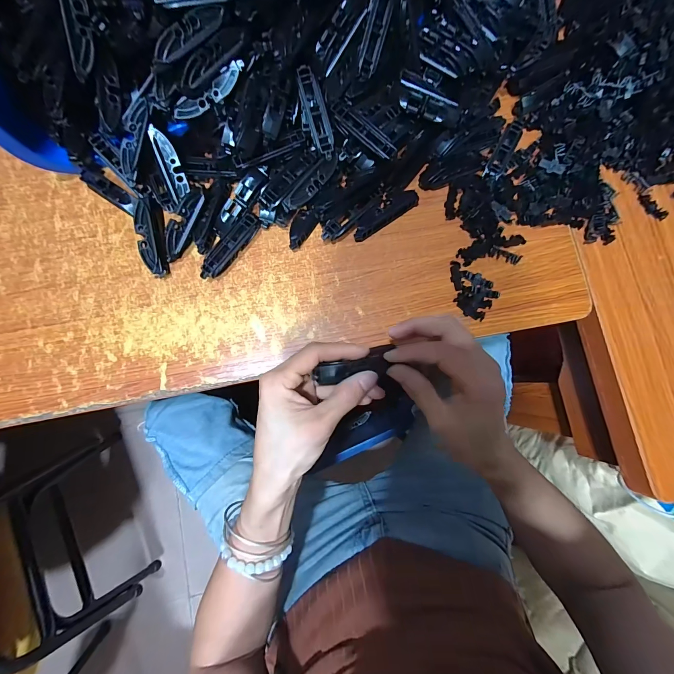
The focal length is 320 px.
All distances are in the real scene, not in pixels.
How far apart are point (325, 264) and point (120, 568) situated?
0.953 metres

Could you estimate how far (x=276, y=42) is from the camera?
0.279m

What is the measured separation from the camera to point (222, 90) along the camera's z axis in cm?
29.1

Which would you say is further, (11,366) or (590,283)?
(590,283)

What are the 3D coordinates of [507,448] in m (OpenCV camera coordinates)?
(0.133, 0.087, 0.245)

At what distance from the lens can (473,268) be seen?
1.120 feet

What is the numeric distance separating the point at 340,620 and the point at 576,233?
1.523ft

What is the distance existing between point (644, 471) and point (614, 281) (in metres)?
0.203

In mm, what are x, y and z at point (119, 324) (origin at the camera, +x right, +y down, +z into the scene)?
(-217, -13, 314)

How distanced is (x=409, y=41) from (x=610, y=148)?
24.8 centimetres

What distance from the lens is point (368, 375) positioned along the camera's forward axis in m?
0.226

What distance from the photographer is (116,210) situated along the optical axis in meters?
0.332

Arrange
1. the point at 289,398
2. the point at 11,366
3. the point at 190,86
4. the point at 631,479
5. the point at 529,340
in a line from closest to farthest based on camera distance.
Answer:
1. the point at 289,398
2. the point at 190,86
3. the point at 11,366
4. the point at 631,479
5. the point at 529,340

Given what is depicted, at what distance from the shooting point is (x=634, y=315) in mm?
347

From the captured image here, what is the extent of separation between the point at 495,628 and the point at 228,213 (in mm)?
450

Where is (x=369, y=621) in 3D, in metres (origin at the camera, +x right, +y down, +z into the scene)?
(0.029, 0.252, 0.279)

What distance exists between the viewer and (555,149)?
1.110ft

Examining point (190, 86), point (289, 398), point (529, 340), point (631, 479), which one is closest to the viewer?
point (289, 398)

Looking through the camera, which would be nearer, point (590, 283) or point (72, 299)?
point (72, 299)

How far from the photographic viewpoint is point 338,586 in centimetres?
31.0

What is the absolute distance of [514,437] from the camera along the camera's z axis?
0.665 m

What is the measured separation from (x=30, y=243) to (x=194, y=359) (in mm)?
209
